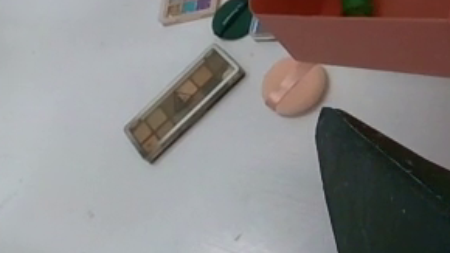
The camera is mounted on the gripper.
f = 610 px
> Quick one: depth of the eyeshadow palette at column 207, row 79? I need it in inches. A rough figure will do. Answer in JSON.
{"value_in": 24}
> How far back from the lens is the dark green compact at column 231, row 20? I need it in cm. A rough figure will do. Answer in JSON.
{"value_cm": 63}
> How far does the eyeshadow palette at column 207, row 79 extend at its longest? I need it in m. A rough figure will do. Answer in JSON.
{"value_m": 0.13}
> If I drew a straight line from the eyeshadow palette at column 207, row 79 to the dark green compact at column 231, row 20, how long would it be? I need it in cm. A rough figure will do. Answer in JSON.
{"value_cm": 7}
